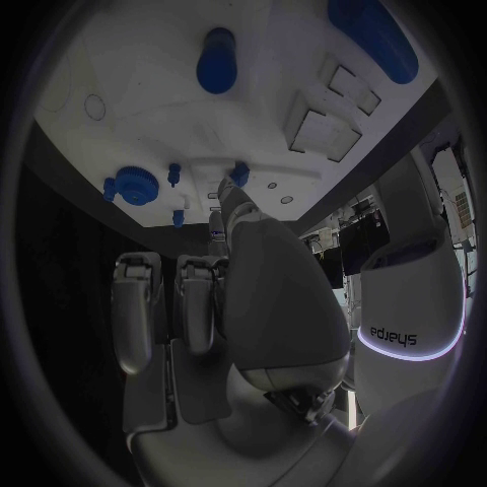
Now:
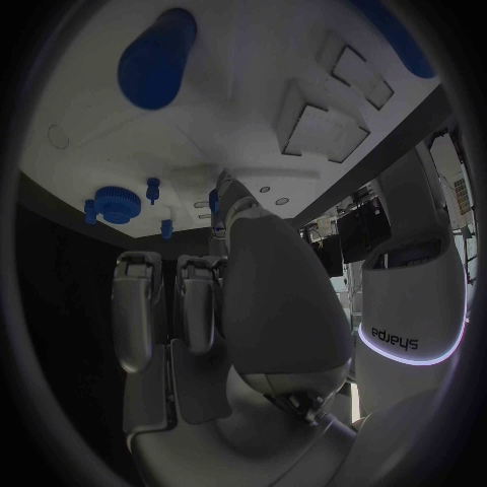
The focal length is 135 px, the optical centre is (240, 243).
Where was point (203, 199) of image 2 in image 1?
[216, 190]
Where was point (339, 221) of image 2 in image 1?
[340, 233]
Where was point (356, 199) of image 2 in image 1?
[358, 211]
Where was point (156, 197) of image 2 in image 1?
[177, 181]
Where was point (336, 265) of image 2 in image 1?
[337, 280]
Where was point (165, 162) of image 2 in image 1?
[189, 150]
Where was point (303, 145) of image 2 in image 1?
[306, 145]
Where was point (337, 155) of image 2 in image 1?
[335, 154]
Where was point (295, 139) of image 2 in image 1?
[300, 139]
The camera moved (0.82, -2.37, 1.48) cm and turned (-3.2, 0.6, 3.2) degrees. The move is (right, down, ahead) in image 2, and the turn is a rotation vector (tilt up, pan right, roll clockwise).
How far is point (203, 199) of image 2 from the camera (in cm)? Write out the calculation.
In image 1: (216, 190)
Lens distortion: too large to triangulate
Depth ~ 16.8 cm
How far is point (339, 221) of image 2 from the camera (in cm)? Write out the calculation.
In image 1: (340, 233)
Lens distortion: too large to triangulate
Depth ~ 103.8 cm
